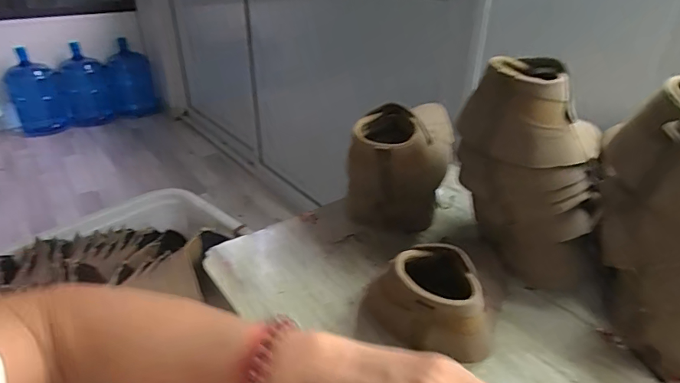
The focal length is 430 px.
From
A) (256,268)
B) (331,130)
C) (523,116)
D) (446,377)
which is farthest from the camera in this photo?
(331,130)

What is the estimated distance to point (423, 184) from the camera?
706mm

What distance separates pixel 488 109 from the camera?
55.0 cm

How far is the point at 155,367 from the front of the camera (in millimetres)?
266

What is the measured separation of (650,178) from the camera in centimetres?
46.4

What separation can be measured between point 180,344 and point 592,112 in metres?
1.37

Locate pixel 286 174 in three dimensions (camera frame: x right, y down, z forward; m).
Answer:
(-0.266, -0.086, 2.152)

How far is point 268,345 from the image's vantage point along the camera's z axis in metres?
0.26

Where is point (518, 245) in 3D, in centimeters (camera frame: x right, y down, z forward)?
(25.6, 7.7, 61.6)

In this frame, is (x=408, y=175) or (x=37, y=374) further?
(x=408, y=175)

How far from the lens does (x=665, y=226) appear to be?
1.529 feet

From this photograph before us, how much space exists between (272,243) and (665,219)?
0.53 meters

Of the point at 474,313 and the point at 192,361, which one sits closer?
the point at 192,361

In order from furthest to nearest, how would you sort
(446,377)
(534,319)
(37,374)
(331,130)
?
(331,130) → (534,319) → (37,374) → (446,377)

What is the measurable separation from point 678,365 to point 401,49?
1.55 metres

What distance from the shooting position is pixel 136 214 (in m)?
1.16

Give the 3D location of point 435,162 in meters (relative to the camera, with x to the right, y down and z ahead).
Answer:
(0.146, -0.044, 0.657)

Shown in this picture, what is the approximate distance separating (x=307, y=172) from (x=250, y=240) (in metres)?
1.43

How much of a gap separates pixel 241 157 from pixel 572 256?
2084mm

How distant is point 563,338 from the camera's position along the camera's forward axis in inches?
22.40

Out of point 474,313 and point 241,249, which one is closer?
point 474,313

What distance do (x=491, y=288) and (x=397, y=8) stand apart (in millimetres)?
1271

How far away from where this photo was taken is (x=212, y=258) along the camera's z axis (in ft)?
2.27
